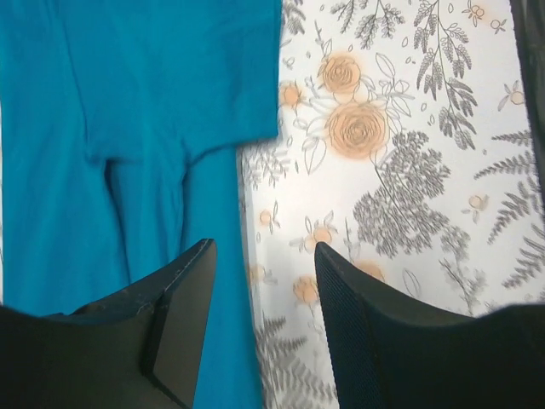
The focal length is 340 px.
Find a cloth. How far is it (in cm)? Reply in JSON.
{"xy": [436, 213], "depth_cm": 22.0}
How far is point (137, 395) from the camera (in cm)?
6.9
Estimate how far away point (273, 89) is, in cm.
23.7
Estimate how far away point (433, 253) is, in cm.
21.9
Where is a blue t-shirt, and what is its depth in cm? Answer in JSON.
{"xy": [123, 93], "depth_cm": 25.3}
